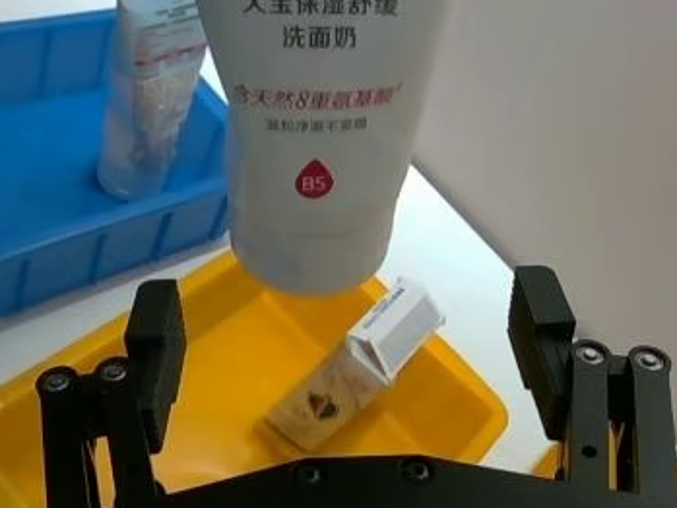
Prompt: Tell me how far into the scene the point at 204,299 sits, measured from the camera. Measure in cm.
Response: approx. 43.9 centimetres

Prompt: Give me the range from the camera to the point at 540,328. Measure in cm.
Response: approx. 17.6 centimetres

Prompt: Relative to the camera, is the point at 670,125 farther off than the point at 580,330? Answer yes or no.
Response: no

Prompt: Give the depth of the point at 596,101 relative to the camera. Measure in cm.
Response: approx. 56.4 centimetres

Prompt: Depth ordering question: the point at 262,318 in front of the point at 354,4 relative to the camera? Answer yes or no.
Response: no

Prompt: What's the distance between the point at 354,4 and the point at 580,330? Measure in cm.
Response: approx. 54.9 centimetres

